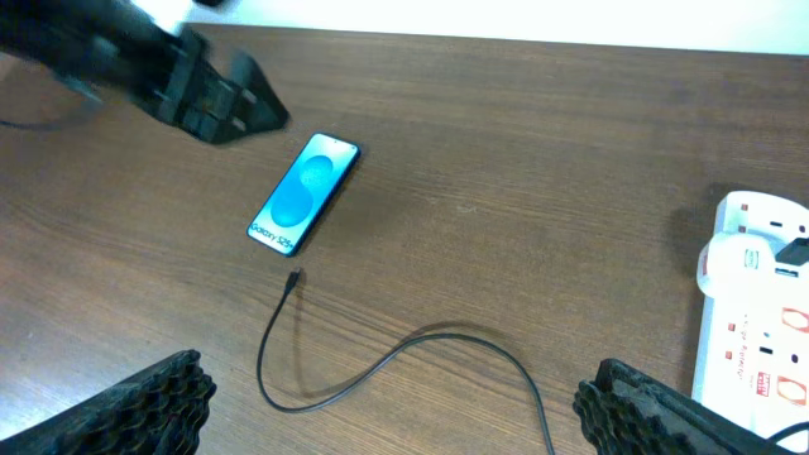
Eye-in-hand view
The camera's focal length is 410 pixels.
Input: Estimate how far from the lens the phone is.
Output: 481 mm
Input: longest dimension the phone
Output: 158 mm
